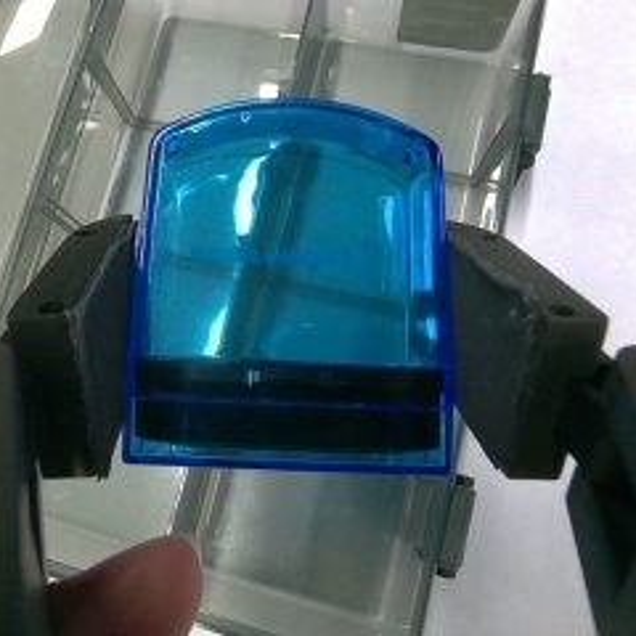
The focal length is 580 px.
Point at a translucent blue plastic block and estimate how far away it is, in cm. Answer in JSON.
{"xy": [292, 369], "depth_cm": 9.2}
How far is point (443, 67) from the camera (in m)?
0.205
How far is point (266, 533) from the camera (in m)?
0.182
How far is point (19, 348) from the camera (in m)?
0.077
